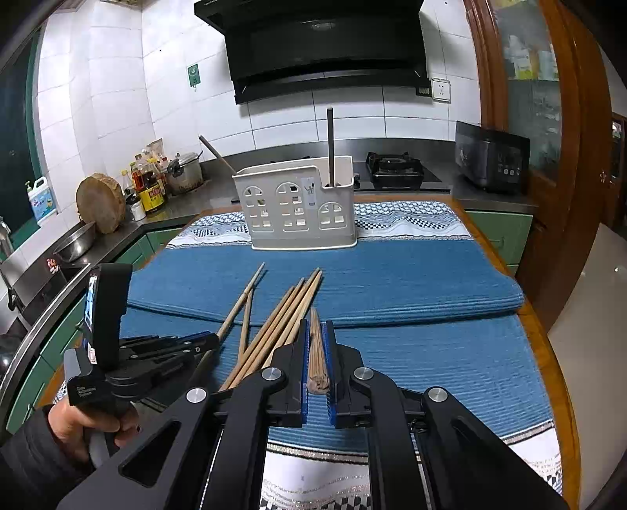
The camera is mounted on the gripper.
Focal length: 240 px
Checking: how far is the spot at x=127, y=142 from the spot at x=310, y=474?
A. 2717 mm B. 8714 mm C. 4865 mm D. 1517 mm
D.
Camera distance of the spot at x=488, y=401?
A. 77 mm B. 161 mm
B.
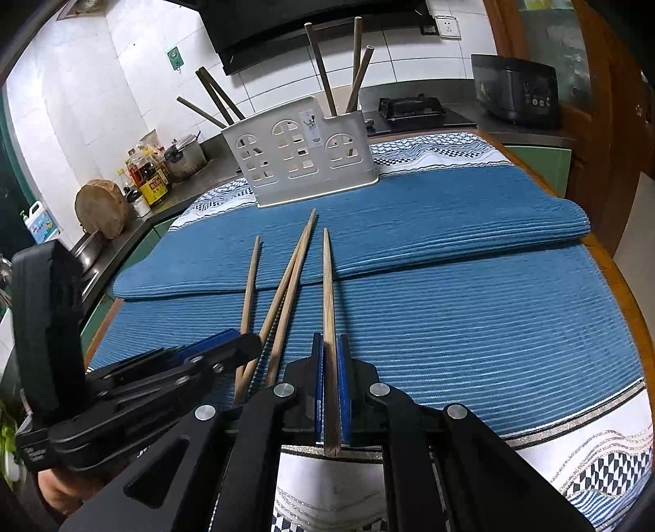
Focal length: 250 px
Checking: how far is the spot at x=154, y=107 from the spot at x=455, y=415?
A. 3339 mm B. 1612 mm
B.
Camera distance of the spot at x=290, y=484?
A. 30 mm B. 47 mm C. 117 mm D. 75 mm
C.
